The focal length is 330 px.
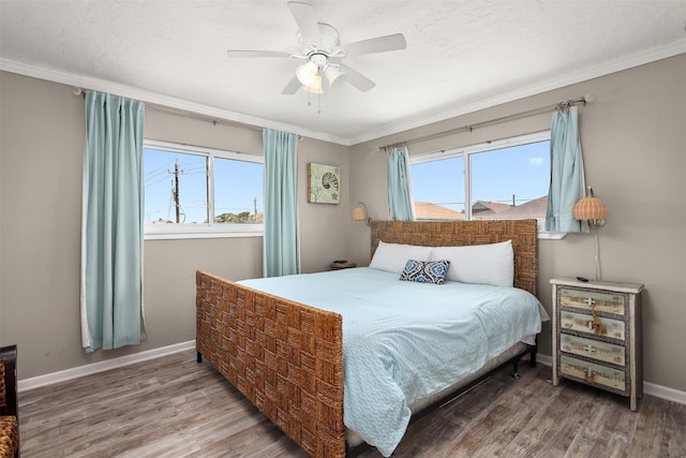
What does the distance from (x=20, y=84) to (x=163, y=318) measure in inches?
87.1

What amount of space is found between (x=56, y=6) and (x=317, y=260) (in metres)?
3.33

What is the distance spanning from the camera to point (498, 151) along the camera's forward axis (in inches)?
131

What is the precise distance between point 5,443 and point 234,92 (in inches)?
110

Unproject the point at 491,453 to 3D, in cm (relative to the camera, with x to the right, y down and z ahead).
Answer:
(81, 122, 179)

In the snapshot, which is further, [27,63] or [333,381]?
[27,63]

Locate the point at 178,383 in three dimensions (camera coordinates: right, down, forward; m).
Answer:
(-1.31, 1.23, 2.62)

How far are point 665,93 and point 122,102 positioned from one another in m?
4.26

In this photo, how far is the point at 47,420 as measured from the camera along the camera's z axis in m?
2.12

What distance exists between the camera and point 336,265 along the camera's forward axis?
4.32 metres

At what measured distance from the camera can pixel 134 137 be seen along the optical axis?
9.75 feet

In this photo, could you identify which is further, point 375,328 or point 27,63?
point 27,63

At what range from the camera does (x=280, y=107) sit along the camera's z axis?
11.4 ft

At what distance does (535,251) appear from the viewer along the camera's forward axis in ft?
9.68

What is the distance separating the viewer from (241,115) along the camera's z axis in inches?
144

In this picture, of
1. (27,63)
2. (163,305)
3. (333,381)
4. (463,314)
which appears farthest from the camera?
(163,305)

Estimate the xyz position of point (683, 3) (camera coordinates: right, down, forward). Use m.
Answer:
(1.93, -1.28, 1.87)

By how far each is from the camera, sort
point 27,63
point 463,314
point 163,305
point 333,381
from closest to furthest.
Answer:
point 333,381, point 463,314, point 27,63, point 163,305

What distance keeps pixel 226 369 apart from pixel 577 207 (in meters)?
2.93

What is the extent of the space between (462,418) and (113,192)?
10.7 feet

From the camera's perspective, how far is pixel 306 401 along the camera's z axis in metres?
1.65

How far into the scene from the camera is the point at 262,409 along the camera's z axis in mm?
2006
